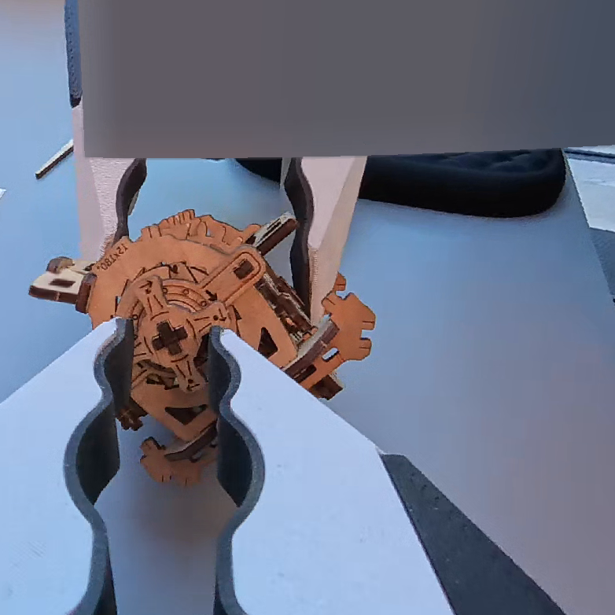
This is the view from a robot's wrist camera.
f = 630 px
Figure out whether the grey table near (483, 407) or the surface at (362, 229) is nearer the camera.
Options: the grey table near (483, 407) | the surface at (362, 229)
the grey table near (483, 407)
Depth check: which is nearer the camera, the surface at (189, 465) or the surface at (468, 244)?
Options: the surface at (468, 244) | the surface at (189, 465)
the surface at (189, 465)
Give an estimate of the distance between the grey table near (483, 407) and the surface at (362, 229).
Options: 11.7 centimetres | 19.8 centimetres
11.7 centimetres
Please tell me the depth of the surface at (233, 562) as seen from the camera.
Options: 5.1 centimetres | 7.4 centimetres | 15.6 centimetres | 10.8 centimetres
7.4 centimetres
